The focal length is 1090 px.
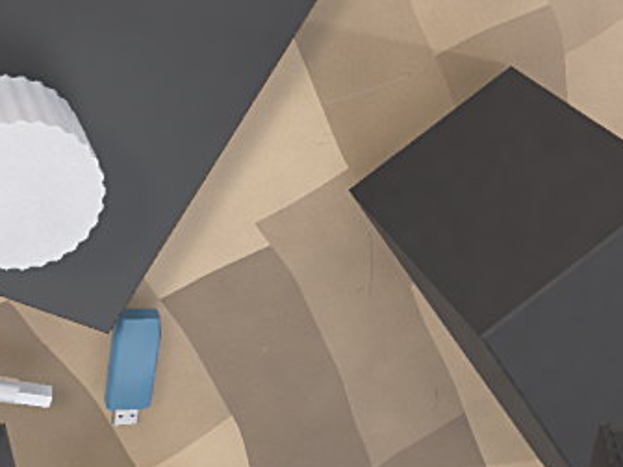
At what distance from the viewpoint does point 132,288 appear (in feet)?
0.966

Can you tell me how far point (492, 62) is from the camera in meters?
0.327

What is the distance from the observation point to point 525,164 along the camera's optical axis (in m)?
0.295

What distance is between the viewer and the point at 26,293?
28.4 cm

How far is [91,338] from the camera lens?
0.321 metres

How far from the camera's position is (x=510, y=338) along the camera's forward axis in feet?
0.866

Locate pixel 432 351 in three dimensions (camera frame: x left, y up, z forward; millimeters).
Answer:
(-42, -40, 373)

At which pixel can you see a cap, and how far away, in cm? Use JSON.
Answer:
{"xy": [12, 173], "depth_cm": 23.7}

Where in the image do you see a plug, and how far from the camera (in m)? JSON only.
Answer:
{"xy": [132, 364], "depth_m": 0.322}

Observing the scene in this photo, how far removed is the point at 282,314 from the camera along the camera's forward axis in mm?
342

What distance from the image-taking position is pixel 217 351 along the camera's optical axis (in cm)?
34.0
